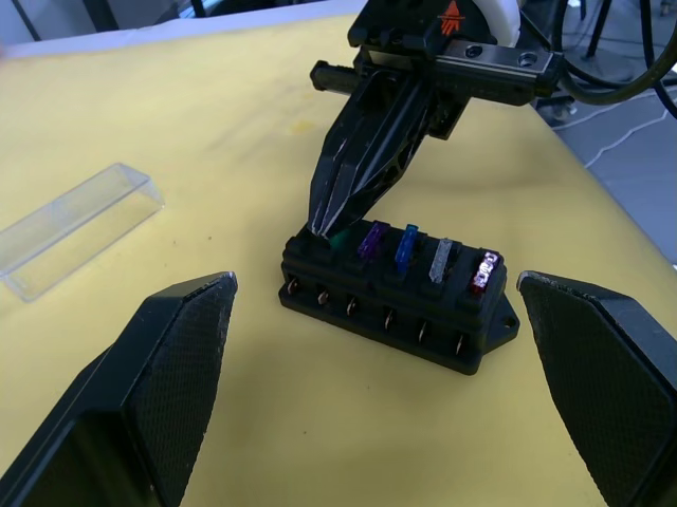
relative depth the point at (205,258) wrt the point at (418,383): 6.3 cm.
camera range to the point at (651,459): 6.0 cm.
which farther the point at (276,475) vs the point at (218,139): The point at (218,139).
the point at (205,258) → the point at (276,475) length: 12.2 cm.
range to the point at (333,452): 14.5 cm.
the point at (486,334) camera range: 15.2 cm.
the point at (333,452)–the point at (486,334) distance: 6.9 cm.
